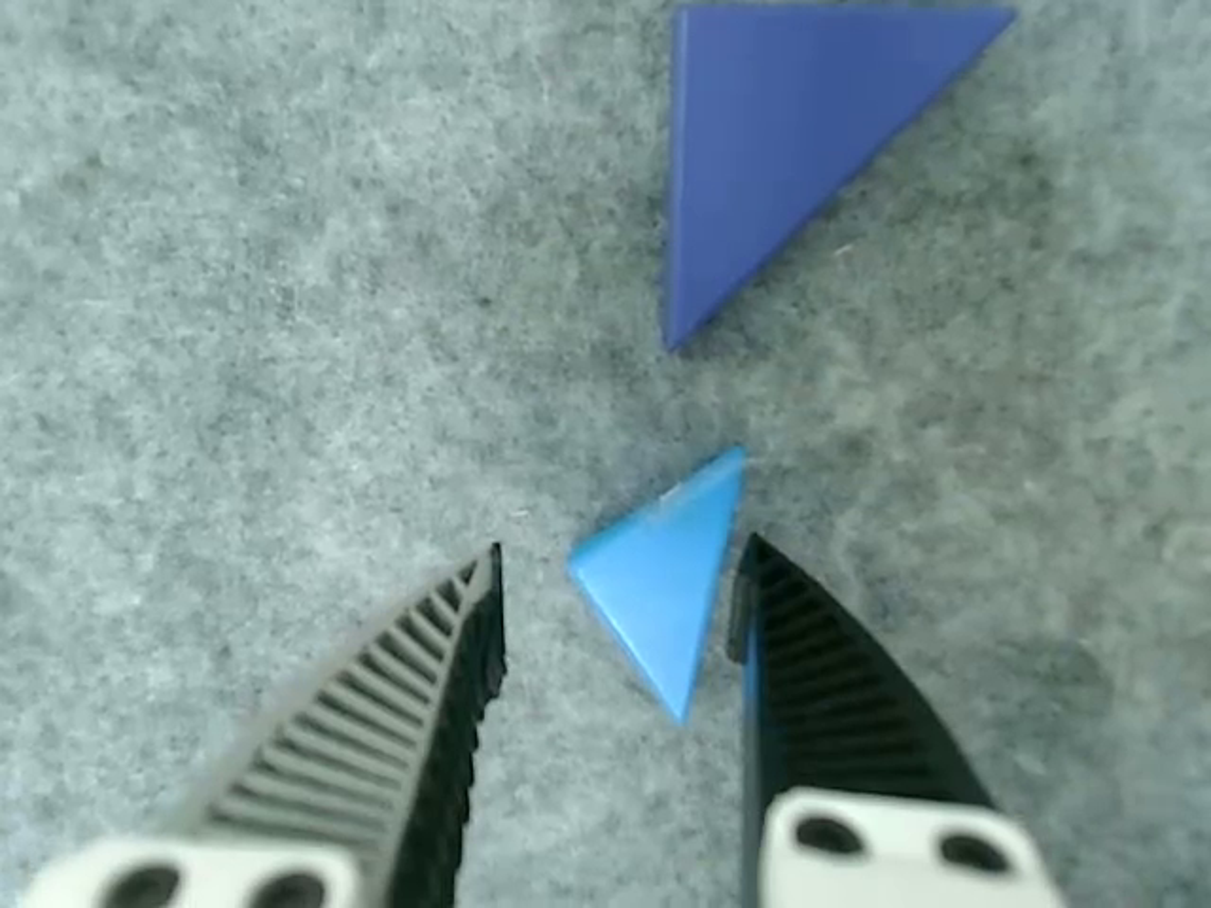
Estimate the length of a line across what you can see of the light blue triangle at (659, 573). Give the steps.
Real size ≈ 2.4 cm
Edge pixels: (572, 552), (714, 586)
Size in the image = √((714 − 572)² + (586 − 552)²) = 146 px
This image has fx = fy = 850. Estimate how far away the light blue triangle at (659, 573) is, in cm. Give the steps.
Distance = focal length × real size ÷ size in the image = 850 × 2.4 ÷ 146 = 14.0 cm
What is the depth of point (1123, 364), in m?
0.141
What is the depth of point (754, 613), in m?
0.117
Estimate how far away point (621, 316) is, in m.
0.139
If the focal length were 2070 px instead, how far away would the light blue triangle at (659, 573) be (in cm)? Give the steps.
Distance = focal length × real size ÷ size in the image = 2070 × 2.4 ÷ 146 = 34.0 cm
